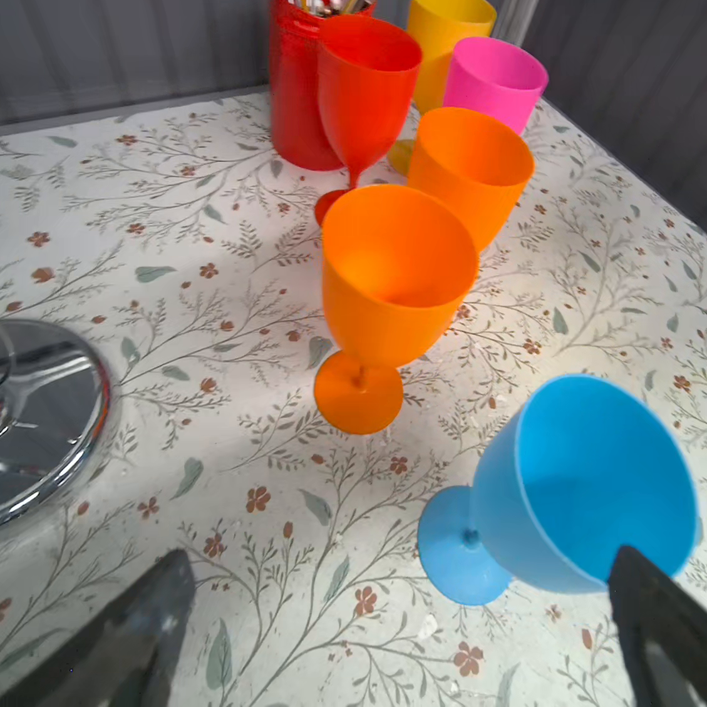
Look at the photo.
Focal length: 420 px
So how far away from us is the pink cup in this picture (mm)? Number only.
341
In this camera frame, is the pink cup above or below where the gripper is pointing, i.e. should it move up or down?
up
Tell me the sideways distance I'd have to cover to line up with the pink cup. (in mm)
right by 70
